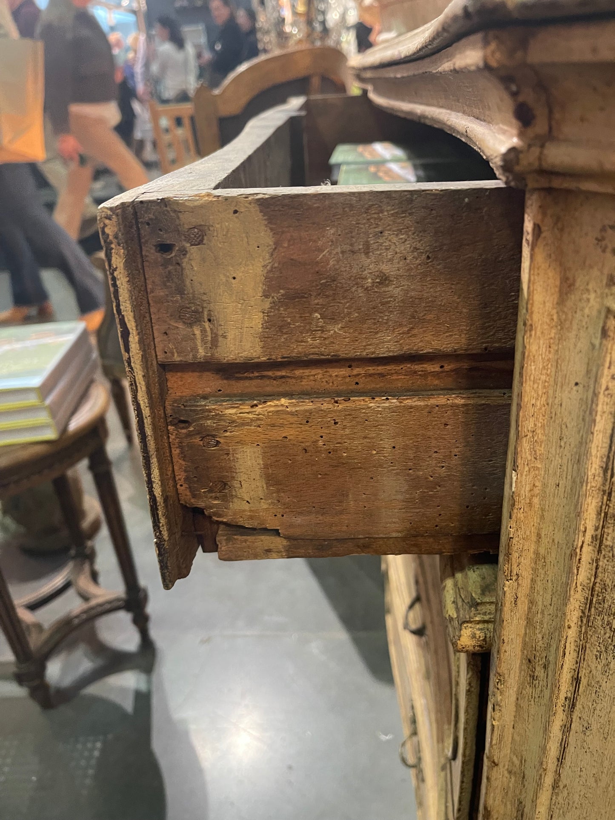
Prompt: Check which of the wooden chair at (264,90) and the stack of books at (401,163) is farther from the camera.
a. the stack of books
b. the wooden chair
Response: b.

